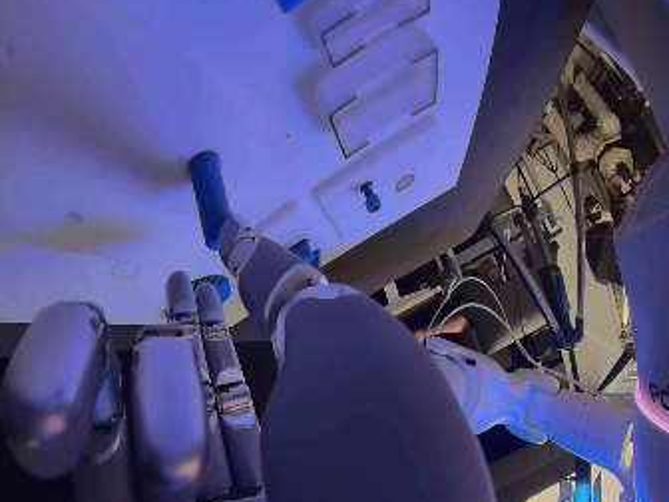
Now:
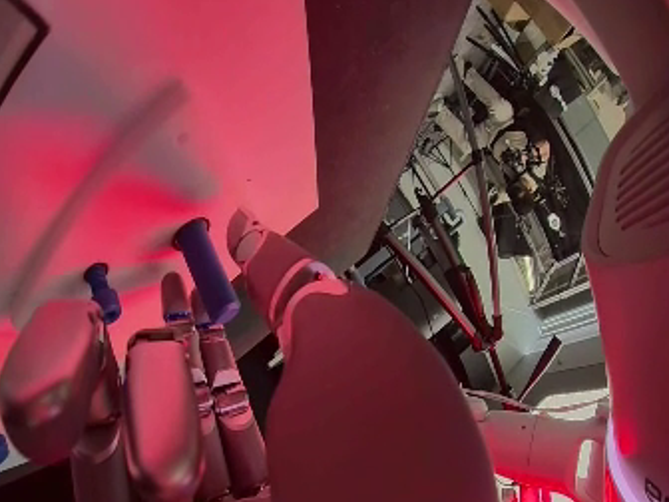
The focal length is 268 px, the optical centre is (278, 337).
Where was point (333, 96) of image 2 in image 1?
[479, 125]
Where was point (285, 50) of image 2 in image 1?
[467, 106]
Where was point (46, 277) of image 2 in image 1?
[347, 179]
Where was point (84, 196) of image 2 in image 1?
[384, 148]
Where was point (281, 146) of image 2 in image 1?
[451, 147]
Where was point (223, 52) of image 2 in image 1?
[448, 106]
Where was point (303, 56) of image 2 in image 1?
[473, 108]
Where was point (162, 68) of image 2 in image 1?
[428, 108]
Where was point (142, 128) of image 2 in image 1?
[414, 128]
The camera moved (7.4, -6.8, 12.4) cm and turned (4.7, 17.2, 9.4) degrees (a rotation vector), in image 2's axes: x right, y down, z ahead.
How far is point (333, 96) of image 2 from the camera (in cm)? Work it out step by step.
Match in image 1: (479, 125)
Lens distortion: too large to triangulate
Depth by eye ≈ 12.2 cm
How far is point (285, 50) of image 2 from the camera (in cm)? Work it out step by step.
Match in image 1: (467, 106)
Lens distortion: too large to triangulate
Depth by eye ≈ 8.2 cm
